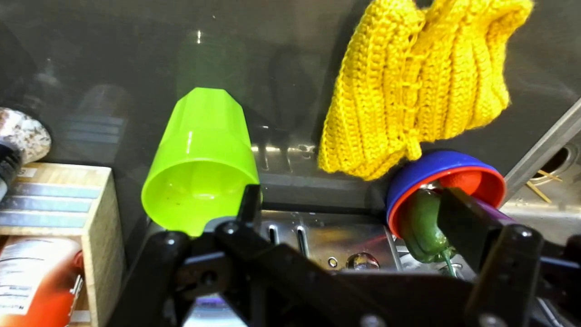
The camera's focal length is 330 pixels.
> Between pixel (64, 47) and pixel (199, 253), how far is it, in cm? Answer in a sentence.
Pixel (64, 47) lies at a distance from pixel (199, 253) of about 24.7 centimeters.
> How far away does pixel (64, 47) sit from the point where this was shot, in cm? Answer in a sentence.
The distance from the camera to pixel (64, 47) is 26.5 centimeters.
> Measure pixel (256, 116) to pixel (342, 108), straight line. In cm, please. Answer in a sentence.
Measured point to point, pixel (256, 116) and pixel (342, 108) are 8.8 centimeters apart.
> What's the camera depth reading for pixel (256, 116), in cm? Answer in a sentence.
From where the picture was taken, pixel (256, 116) is about 33.4 centimeters away.
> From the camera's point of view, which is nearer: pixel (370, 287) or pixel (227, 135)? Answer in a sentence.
Depth-wise, of pixel (370, 287) and pixel (227, 135), the nearer is pixel (370, 287).
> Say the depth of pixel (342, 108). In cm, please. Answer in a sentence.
Judging by eye, pixel (342, 108) is 30.1 centimeters from the camera.
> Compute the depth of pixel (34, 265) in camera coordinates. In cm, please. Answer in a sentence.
In this image, the depth of pixel (34, 265) is roughly 27.7 centimeters.
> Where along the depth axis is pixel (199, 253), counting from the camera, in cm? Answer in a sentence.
From the viewpoint of this photo, pixel (199, 253) is 11.1 centimeters away.
